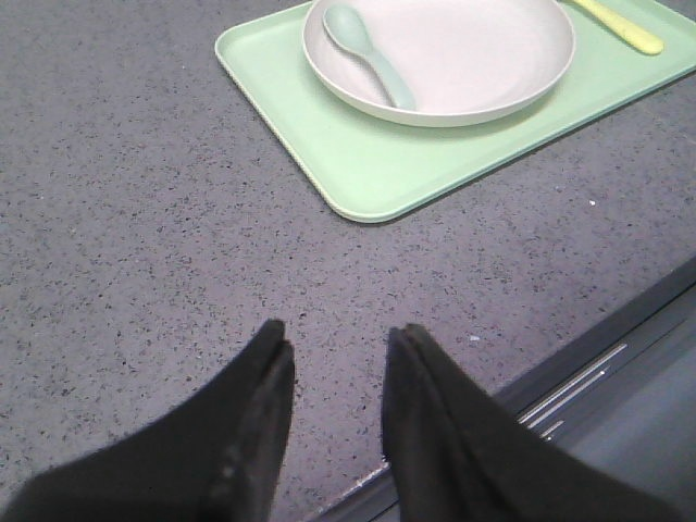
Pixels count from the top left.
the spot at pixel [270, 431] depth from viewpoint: 9.3 cm
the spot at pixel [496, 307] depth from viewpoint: 31.9 cm
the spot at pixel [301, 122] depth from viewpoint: 42.2 cm
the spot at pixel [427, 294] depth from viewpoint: 32.6 cm
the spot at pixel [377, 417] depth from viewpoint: 28.1 cm
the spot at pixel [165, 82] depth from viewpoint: 46.6 cm
